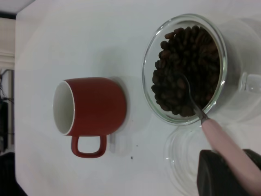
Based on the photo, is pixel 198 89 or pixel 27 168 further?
pixel 27 168

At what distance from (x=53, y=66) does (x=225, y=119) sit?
18.41 inches

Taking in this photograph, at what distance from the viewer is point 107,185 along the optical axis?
1.425 feet

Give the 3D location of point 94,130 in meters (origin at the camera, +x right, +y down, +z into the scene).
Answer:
(-0.050, 0.045, 0.363)

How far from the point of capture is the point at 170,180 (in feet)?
1.044

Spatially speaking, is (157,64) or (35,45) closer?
(157,64)

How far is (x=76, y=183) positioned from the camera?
52.9 centimetres

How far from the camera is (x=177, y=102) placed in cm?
20.9

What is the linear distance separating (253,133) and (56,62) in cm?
48.8

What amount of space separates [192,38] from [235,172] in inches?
5.05

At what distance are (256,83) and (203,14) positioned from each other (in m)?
0.099

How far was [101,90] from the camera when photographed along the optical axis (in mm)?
358

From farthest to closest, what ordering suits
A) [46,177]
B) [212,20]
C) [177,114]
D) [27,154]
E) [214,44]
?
[27,154] > [46,177] > [212,20] > [177,114] > [214,44]

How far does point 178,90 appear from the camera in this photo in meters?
0.212

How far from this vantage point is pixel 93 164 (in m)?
0.470

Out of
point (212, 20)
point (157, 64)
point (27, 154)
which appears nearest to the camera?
point (157, 64)

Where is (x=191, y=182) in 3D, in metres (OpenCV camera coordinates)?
(0.074, 0.096, 0.292)

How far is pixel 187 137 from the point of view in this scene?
0.966ft

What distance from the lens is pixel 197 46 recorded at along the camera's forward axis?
0.204 m

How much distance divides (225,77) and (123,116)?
0.220 m

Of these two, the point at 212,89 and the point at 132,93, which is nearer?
the point at 212,89

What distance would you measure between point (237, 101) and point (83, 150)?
0.338 meters

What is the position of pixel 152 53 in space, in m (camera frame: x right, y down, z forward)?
(0.023, -0.045, 0.235)
